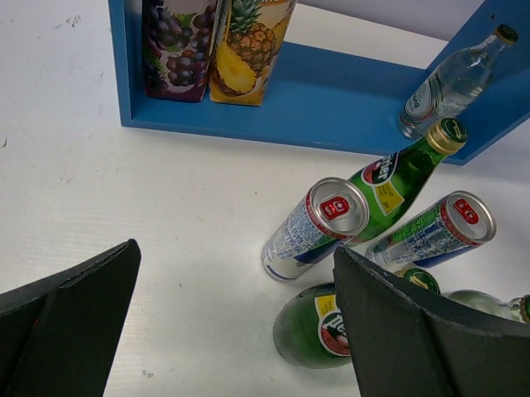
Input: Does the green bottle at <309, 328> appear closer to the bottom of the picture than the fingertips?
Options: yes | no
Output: yes
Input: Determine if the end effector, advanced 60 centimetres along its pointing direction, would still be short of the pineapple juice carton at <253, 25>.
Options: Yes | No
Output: No
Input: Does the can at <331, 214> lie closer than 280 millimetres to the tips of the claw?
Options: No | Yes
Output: Yes
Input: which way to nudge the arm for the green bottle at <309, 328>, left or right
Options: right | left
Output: right
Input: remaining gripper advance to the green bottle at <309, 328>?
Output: 1.7 centimetres
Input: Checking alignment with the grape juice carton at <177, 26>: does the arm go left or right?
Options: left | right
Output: left
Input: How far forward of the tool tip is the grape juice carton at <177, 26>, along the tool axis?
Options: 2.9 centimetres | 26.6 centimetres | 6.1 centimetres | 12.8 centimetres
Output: 26.6 centimetres
